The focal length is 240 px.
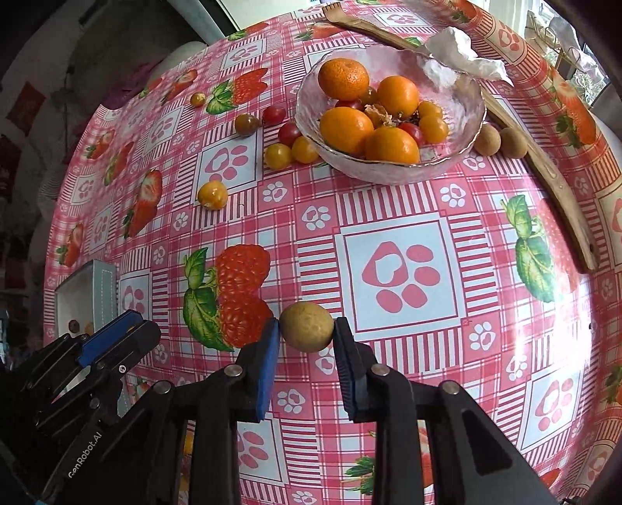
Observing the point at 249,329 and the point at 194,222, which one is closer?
the point at 249,329

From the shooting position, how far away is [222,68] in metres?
0.254

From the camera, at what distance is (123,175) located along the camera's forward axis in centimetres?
26.8

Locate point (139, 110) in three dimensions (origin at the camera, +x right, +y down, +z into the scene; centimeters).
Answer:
(-33.3, -31.1, 31.9)

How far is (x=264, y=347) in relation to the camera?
95mm

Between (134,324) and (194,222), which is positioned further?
(194,222)

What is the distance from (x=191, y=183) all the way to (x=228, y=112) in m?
0.093

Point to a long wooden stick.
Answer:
[556, 186]

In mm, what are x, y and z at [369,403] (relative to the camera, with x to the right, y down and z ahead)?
(21, 46, 67)

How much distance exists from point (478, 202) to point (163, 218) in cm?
27.4

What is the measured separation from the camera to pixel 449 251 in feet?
0.423

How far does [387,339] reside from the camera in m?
0.132

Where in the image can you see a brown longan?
(306,327)

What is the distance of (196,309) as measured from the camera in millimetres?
174

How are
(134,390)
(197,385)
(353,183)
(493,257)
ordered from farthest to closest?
(134,390) > (353,183) > (493,257) > (197,385)

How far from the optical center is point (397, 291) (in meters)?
0.135

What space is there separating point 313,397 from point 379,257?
9.8 cm

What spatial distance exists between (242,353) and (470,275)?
13.5 cm

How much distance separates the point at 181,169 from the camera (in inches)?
8.55

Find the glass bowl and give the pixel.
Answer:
(462, 128)
